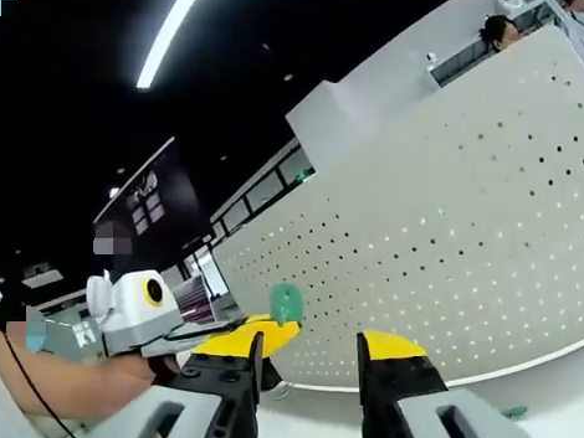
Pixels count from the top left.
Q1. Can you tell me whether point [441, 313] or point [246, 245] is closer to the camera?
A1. Point [441, 313]

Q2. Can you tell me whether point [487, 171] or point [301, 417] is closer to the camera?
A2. Point [487, 171]

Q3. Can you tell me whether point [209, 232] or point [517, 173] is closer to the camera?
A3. Point [517, 173]

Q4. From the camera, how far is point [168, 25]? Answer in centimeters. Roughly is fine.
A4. Roughly 118 centimeters

